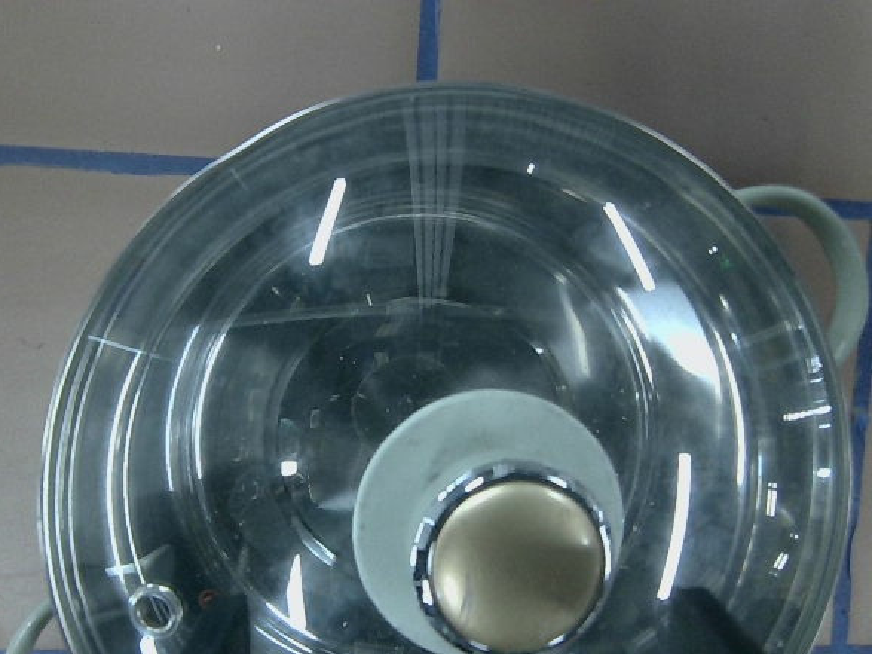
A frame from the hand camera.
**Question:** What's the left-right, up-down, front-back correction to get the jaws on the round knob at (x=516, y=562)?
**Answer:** right 1.2 centimeters / up 1.5 centimeters / back 1.2 centimeters

